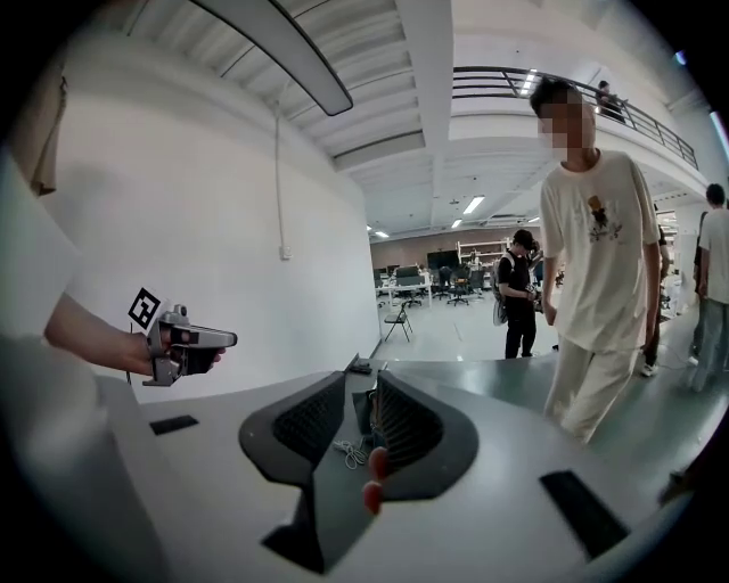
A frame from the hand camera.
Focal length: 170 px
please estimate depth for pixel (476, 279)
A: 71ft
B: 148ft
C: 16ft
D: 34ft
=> C: 16ft
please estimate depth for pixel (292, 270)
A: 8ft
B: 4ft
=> B: 4ft
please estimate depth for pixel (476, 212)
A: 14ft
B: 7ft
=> A: 14ft
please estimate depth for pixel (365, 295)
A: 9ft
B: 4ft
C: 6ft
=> A: 9ft
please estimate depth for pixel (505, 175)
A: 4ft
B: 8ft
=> B: 8ft
